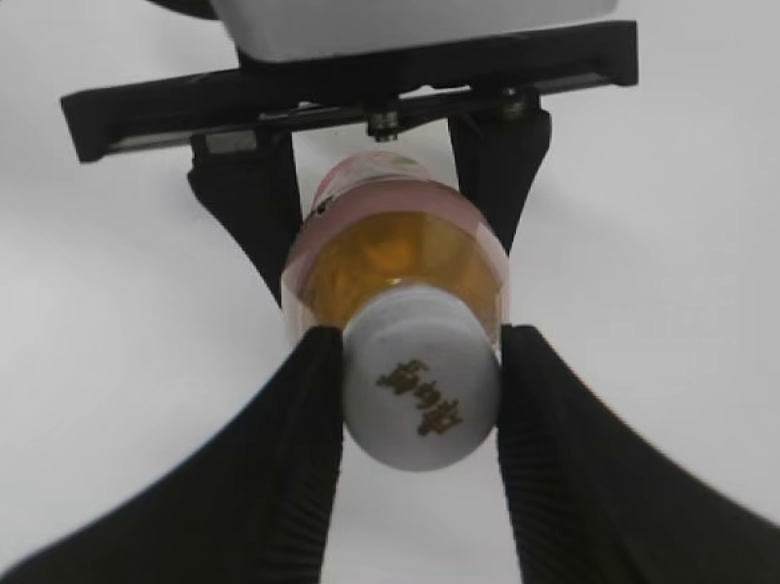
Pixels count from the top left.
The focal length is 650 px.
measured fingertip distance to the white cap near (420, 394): 3 millimeters
